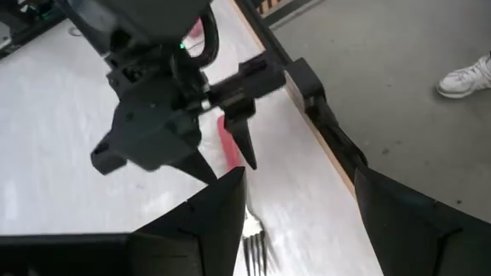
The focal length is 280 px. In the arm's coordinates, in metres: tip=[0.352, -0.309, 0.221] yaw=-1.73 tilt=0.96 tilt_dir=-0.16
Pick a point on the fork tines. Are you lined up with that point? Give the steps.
Fork tines: pixel (254, 252)
Spot straight below the gripper: (284, 265)
Gap right in the image ≈ -0.031 m
Gap up in the image ≈ 0.012 m
Image right, in the arm's axes = (cos(yaw), sin(yaw)) = (cos(-1.73), sin(-1.73)) = (-0.159, -0.987)
Image up, in the arm's axes = (-sin(yaw), cos(yaw)) = (0.987, -0.159)
Move = gap right · image right + gap up · image up = -0.031 · (-0.159, -0.987) + 0.012 · (0.987, -0.159) = (0.017, 0.029) m
Goal = tip + move = (0.352, -0.309) + (0.017, 0.029) = (0.369, -0.280) m
Distance to move = √(0.017² + 0.029²) = 0.034 m
Lined up (within 0.02 m)? 0.034 ≥ 0.02, so no
